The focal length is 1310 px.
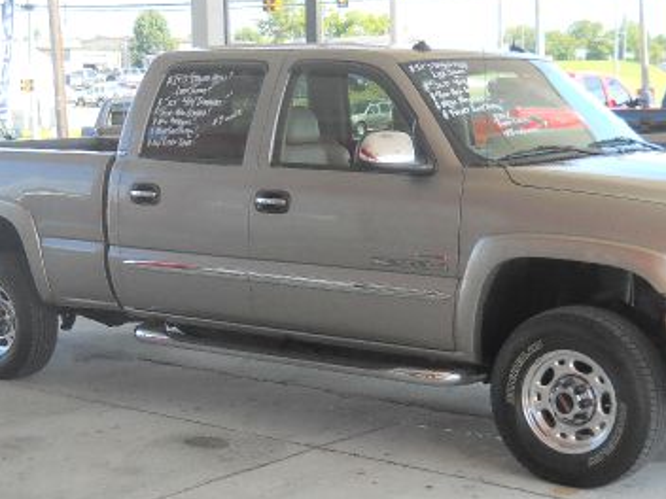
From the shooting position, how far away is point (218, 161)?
699cm

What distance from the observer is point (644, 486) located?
5829 millimetres

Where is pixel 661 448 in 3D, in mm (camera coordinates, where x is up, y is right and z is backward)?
(-983, 1617, -6374)

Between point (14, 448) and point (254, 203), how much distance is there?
175 centimetres

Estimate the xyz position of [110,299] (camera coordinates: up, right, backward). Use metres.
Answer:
(-0.29, -1.27, -7.53)

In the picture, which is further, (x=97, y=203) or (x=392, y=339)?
(x=97, y=203)

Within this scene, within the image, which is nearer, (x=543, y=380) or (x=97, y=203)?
(x=543, y=380)

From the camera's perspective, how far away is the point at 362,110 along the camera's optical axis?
6616 millimetres

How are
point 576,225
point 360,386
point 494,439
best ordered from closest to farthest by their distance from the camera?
point 576,225, point 494,439, point 360,386

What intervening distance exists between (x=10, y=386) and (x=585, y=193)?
4.11m

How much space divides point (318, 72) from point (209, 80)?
75 centimetres

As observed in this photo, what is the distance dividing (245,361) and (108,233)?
1649mm

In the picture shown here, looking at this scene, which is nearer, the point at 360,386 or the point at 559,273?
the point at 559,273

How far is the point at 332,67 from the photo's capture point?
22.0 ft

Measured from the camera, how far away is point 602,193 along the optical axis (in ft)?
18.5

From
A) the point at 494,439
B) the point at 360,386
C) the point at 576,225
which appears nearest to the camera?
the point at 576,225

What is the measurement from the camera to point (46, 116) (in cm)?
8040

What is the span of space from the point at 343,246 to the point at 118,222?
158cm

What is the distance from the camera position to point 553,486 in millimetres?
5839

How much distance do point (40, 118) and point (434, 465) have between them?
235 feet

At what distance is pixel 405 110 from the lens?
6.32m

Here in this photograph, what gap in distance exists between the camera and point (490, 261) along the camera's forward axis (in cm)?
586

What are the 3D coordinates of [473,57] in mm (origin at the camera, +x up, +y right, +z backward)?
(996, 731, -6781)
